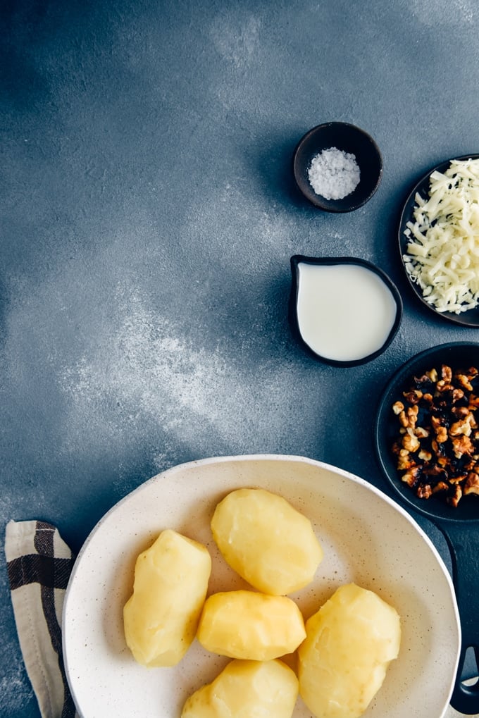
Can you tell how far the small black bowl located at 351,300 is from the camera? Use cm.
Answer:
65.6
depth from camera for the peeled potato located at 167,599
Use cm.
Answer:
58.9
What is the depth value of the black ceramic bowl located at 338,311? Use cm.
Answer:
65.4
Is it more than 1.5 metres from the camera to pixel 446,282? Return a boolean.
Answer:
False
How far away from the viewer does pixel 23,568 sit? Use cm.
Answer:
66.8
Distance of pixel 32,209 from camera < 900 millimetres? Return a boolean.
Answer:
True
